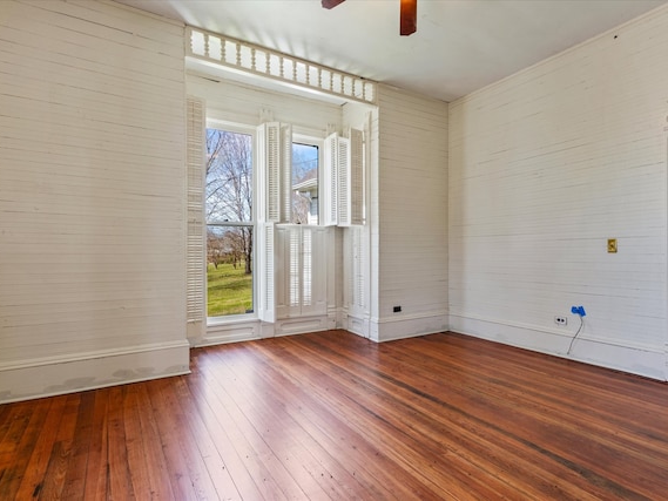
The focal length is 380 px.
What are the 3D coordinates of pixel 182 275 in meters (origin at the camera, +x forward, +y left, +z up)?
(3.60, 1.41, -0.23)

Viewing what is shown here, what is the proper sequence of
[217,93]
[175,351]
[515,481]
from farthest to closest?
[217,93], [175,351], [515,481]

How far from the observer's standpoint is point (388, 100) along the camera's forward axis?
483 centimetres

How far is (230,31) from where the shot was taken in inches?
143

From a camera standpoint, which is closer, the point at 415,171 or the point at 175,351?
the point at 175,351

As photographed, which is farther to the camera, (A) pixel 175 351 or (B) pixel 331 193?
(B) pixel 331 193

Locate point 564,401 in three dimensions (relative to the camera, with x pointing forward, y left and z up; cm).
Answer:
(280, -175, -115)

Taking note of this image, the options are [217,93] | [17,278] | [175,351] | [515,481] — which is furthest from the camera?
[217,93]

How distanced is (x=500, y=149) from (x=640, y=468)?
11.8 feet

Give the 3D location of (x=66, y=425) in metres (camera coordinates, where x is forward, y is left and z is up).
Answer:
(2.58, 1.77, -1.16)

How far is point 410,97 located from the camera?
4994 millimetres

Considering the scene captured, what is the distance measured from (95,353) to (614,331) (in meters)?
4.68

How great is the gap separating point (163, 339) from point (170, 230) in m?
1.00

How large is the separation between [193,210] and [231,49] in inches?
68.4

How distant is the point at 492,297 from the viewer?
15.5ft

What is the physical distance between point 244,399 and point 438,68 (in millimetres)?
4016

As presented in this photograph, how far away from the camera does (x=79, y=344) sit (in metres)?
3.20

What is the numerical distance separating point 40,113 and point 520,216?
4746mm

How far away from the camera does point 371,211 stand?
15.9 feet

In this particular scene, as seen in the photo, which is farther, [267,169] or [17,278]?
[267,169]

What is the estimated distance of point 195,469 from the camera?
204cm

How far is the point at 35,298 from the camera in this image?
306 centimetres

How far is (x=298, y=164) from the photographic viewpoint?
17.3ft
